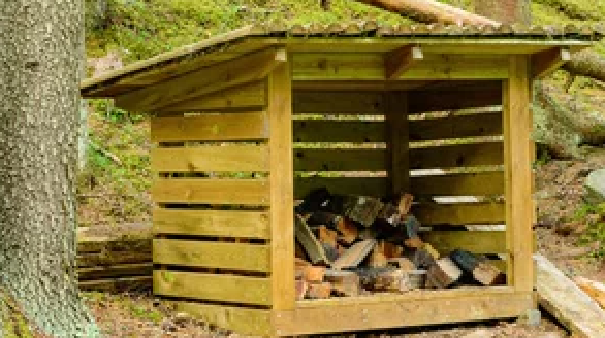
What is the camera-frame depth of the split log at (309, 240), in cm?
781.4
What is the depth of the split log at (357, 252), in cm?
788.7
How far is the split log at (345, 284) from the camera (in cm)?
752.0
